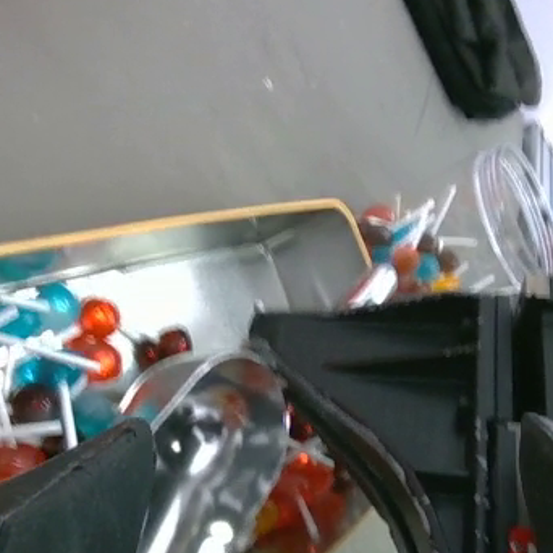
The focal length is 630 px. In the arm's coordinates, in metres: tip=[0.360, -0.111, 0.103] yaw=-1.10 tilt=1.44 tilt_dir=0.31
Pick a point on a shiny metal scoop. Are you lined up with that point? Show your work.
Shiny metal scoop: at (214, 411)
Where the gripper would land, going straight down: (113, 500)
Error right in the image ≈ 0.014 m
Error up in the image ≈ 0.028 m
Image right, in the arm's axes = (cos(yaw), sin(yaw)) = (cos(-1.10), sin(-1.10)) = (0.454, -0.891)
Image up, in the arm's axes = (-sin(yaw), cos(yaw)) = (0.891, 0.454)
Move = error right · image right + error up · image up = 0.014 · (0.454, -0.891) + 0.028 · (0.891, 0.454) = (0.031, 0.000) m
Goal = tip + move = (0.360, -0.111) + (0.031, 0.000) = (0.391, -0.111) m
Distance to move = √(0.031² + 0.000²) = 0.031 m
Lined up (within 0.02 m)? 0.031 ≥ 0.02, so no
